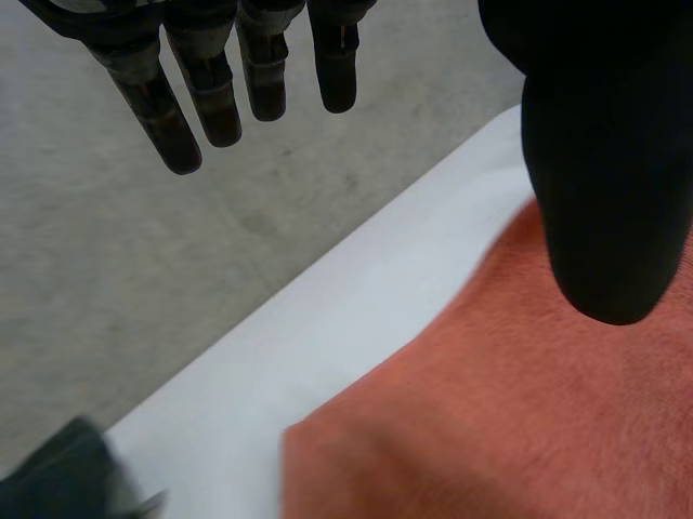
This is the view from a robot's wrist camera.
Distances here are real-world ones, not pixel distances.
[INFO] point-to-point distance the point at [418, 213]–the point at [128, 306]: 41.6 cm
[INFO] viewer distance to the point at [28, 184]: 49.5 cm
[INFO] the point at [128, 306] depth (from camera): 55.3 cm
